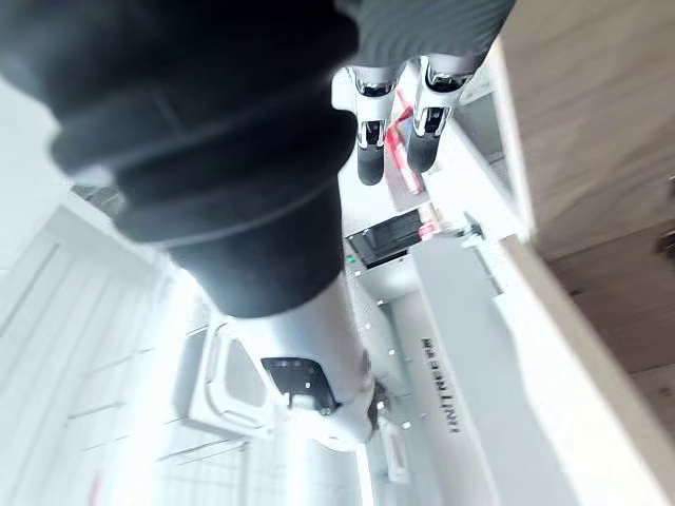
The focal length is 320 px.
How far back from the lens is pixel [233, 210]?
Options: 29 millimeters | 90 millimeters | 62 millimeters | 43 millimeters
90 millimeters
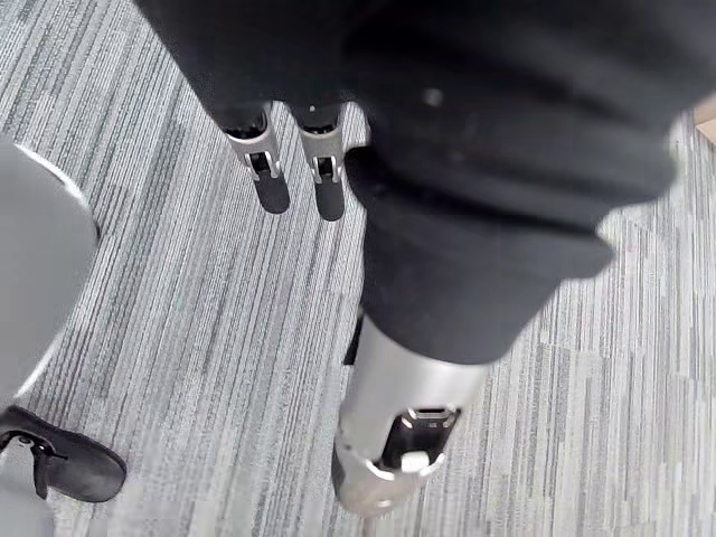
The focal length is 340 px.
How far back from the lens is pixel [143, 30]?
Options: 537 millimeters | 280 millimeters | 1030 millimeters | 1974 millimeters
537 millimeters
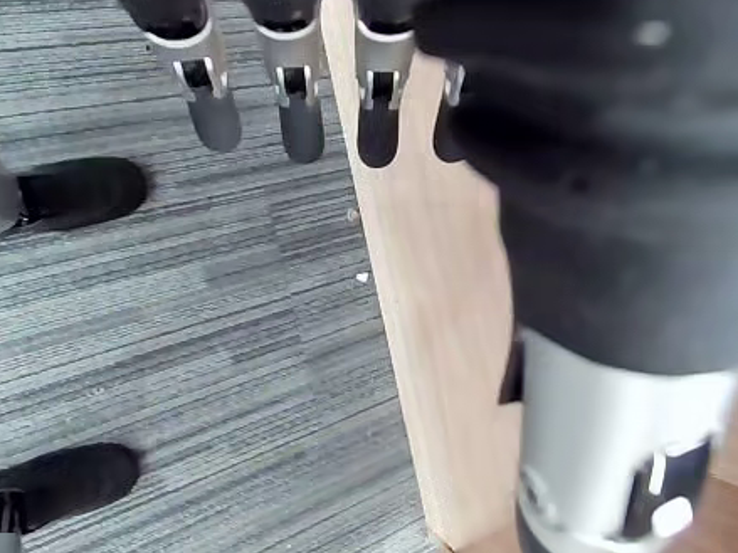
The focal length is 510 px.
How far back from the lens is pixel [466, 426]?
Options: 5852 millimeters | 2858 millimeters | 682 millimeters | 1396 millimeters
682 millimeters
